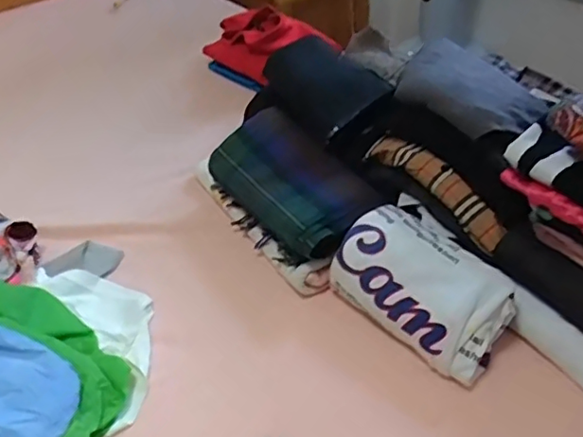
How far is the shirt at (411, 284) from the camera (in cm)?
80.6
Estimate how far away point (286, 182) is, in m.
0.908
